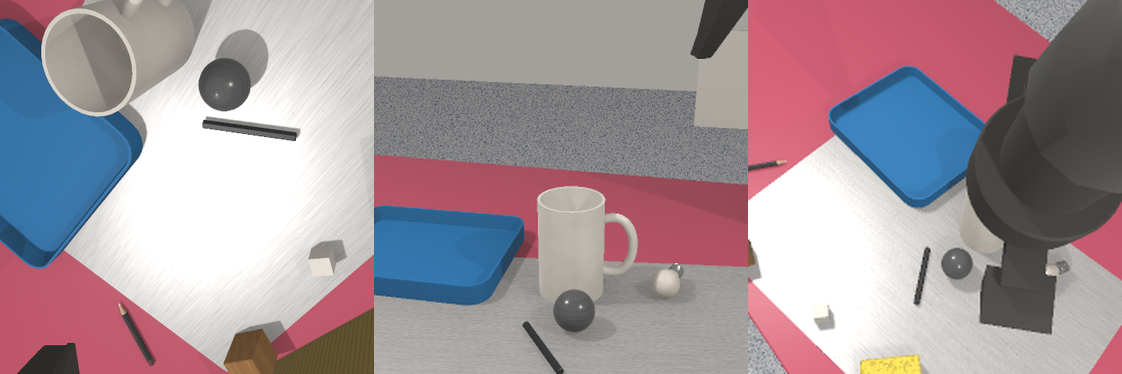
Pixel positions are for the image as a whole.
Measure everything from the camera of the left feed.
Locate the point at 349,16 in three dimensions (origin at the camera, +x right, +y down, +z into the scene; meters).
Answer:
(0.122, -0.127, 0.376)

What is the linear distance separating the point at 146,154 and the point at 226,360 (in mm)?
229

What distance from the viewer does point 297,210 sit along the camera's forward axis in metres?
0.466

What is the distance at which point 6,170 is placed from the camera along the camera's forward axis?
572mm

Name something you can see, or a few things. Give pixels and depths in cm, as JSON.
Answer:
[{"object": "pencil", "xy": [136, 335], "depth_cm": 61.4}, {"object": "cube", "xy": [322, 261], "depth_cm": 45.8}, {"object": "mug", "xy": [103, 57], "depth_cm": 42.3}, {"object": "ball", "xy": [225, 84], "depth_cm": 39.2}, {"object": "block", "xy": [251, 354], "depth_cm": 51.5}, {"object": "tray", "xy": [23, 147], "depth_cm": 54.7}]

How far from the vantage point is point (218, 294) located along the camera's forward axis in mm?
546

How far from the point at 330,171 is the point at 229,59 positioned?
13.1 cm

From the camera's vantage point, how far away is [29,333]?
27.59 inches

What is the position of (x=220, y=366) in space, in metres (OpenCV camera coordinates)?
(0.039, 0.211, 0.595)

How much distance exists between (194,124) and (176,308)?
0.228 meters

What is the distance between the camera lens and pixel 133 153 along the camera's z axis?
47.7 cm

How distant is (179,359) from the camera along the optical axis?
0.616 metres

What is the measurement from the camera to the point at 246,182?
1.547ft

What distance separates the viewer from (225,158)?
0.469m
